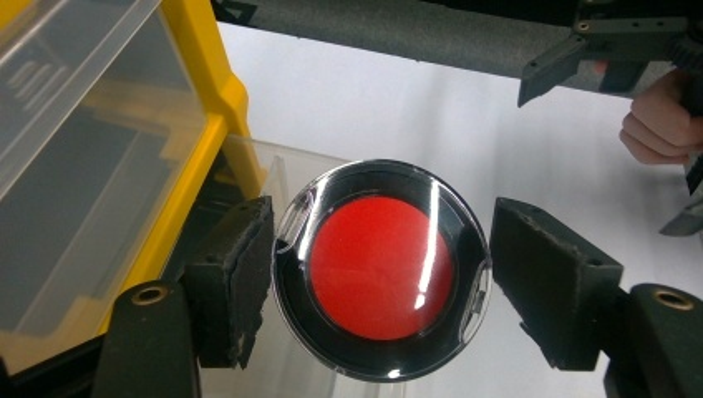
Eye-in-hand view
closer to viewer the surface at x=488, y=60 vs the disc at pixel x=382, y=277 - the disc at pixel x=382, y=277
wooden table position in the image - wooden table not visible
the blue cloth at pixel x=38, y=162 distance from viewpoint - not in the image
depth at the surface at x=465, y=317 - 8 cm
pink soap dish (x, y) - no pink soap dish visible
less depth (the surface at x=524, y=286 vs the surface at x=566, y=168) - the surface at x=524, y=286
